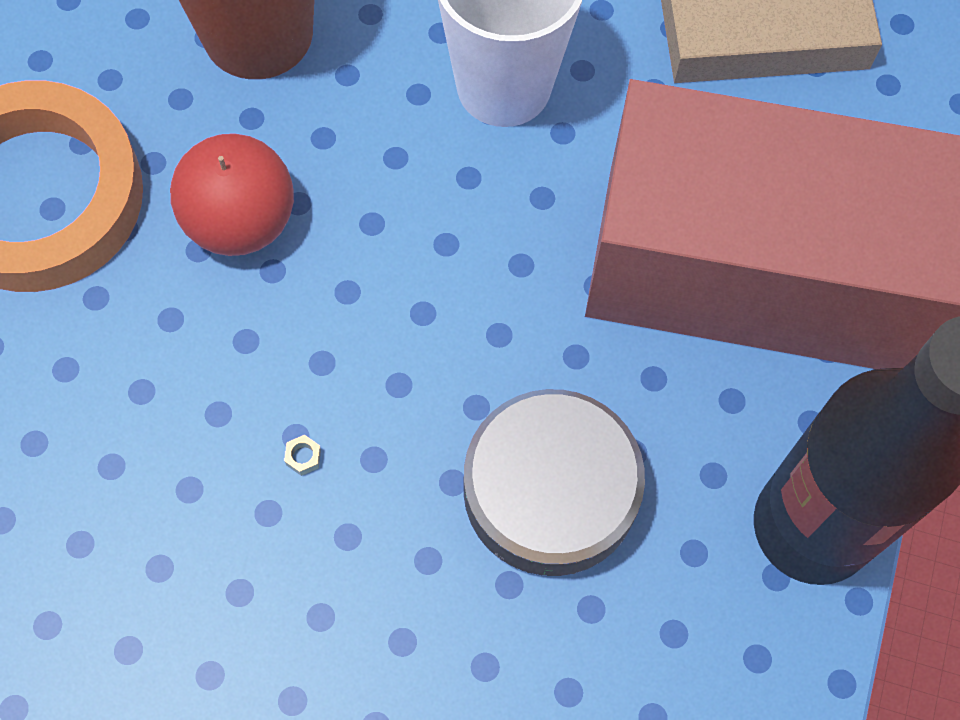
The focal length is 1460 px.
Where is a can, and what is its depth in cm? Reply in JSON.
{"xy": [553, 482], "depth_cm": 67.7}
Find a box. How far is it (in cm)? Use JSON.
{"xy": [778, 227], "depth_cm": 66.2}
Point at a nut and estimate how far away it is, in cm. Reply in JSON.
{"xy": [296, 446], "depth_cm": 71.2}
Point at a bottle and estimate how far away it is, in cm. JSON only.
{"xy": [866, 466], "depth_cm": 55.7}
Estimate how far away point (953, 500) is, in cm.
155.0
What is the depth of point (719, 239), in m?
0.66
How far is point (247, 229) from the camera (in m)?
0.71
